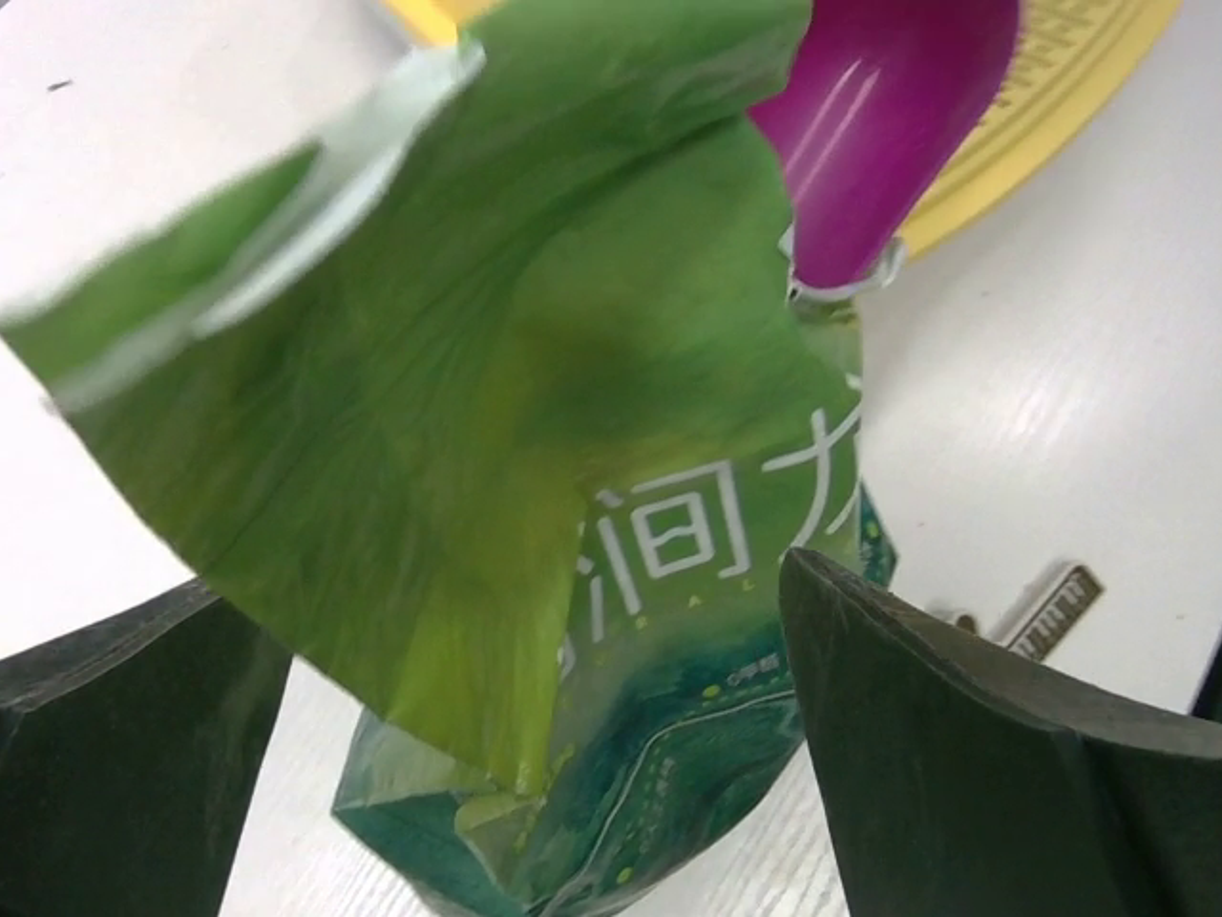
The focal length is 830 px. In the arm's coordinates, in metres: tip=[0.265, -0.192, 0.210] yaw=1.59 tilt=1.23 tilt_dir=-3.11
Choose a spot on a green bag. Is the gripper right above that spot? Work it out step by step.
Green bag: pixel (453, 390)
Where the gripper would land: (542, 559)
Error right in the image ≈ -0.009 m
Error up in the image ≈ 0.015 m
Image right, in the arm's axes = (cos(yaw), sin(yaw)) = (cos(1.59), sin(1.59)) = (-0.019, 1.000)
Image up, in the arm's axes = (-sin(yaw), cos(yaw)) = (-1.000, -0.019)
Move = error right × image right + error up × image up = -0.009 × (-0.019, 1.000) + 0.015 × (-1.000, -0.019) = (-0.015, -0.009) m
New position = tip + move = (0.265, -0.192) + (-0.015, -0.009) = (0.250, -0.201) m
Distance to move = √((-0.015)² + (-0.009)²) = 0.017 m
Lined up (within 0.02 m)? 0.017 < 0.02, so yes
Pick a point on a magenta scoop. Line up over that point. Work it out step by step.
Magenta scoop: pixel (875, 113)
Where the gripper would land: (542, 559)
Error right in the image ≈ 0.073 m
Error up in the image ≈ 0.103 m
Image right, in the arm's axes = (cos(yaw), sin(yaw)) = (cos(1.59), sin(1.59)) = (-0.019, 1.000)
Image up, in the arm's axes = (-sin(yaw), cos(yaw)) = (-1.000, -0.019)
Move = error right × image right + error up × image up = 0.073 × (-0.019, 1.000) + 0.103 × (-1.000, -0.019) = (-0.104, 0.071) m
New position = tip + move = (0.265, -0.192) + (-0.104, 0.071) = (0.161, -0.121) m
Distance to move = √((-0.104)² + 0.071²) = 0.126 m
Lined up already (within 0.02 m)? 0.126 ≥ 0.02, so no
